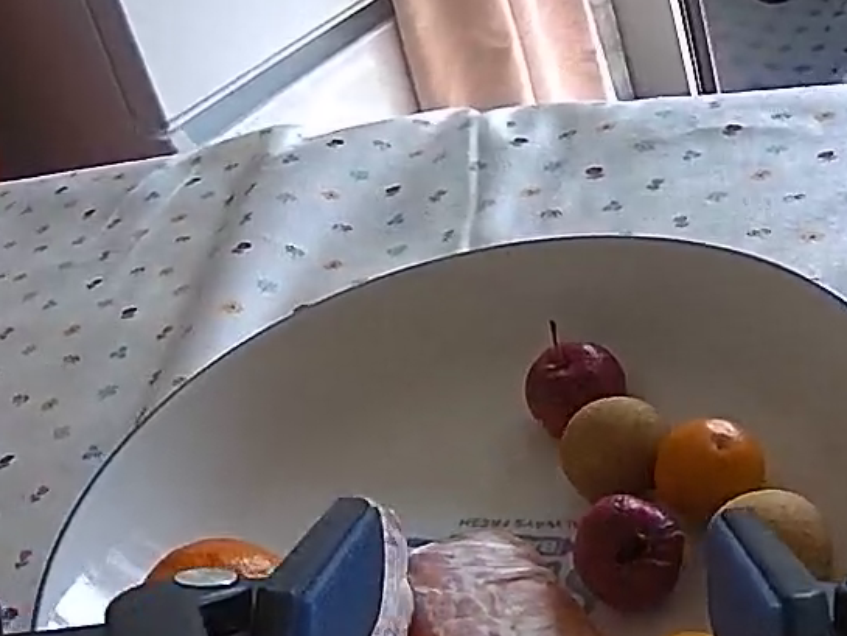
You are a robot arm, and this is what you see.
Check whether the small red apple at column 631, row 552 measures more than 4 centimeters from side to side.
no

Need depth of the white plate from the camera. Measure in centimeters. Tell me briefly.
Around 32.5 centimeters.

